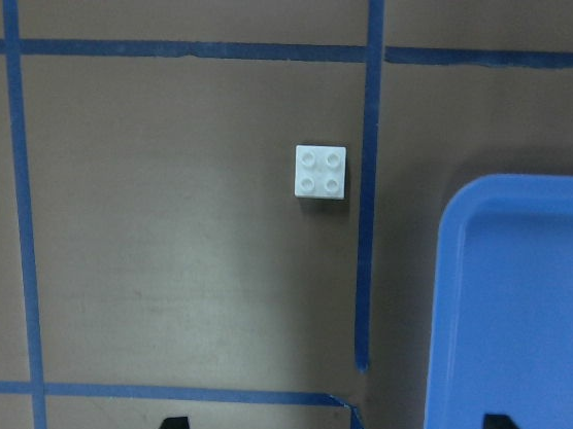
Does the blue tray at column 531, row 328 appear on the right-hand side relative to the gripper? Yes.
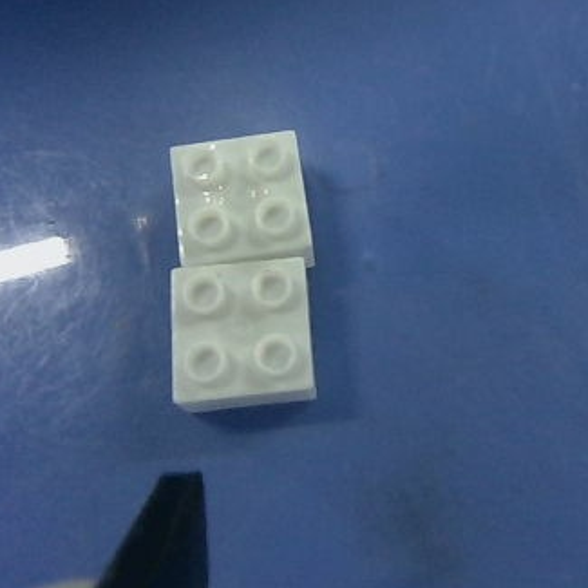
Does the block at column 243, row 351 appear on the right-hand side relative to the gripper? No.
